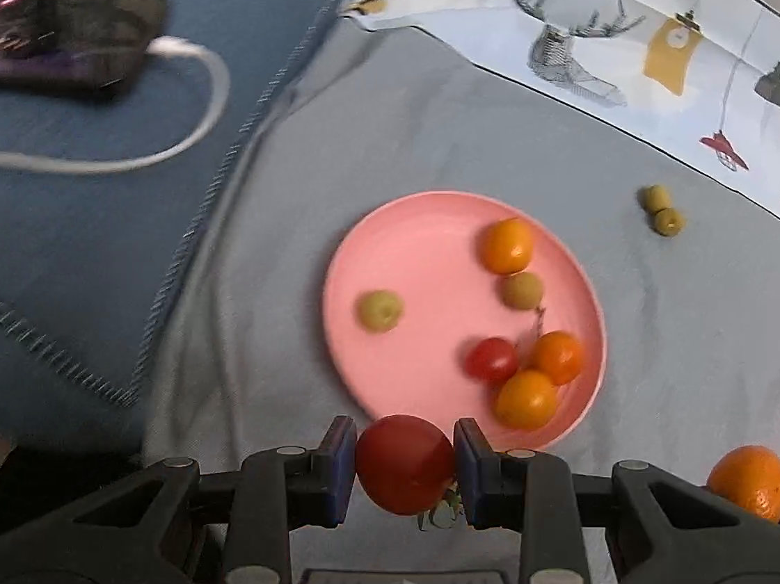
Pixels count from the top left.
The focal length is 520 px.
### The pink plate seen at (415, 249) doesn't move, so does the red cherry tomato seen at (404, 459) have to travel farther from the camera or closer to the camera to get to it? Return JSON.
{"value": "farther"}

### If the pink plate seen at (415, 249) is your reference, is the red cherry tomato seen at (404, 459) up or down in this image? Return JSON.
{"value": "down"}

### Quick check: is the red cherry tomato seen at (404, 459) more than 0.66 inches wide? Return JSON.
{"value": true}

